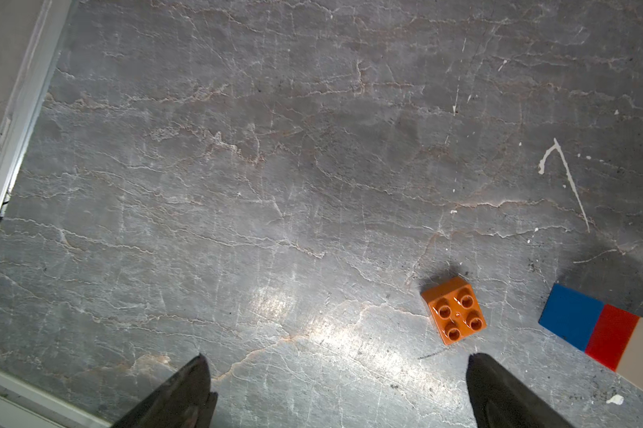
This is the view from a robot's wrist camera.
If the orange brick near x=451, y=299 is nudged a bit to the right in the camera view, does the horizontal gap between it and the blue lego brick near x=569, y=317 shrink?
yes
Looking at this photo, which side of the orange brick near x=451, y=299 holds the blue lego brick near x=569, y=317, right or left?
right
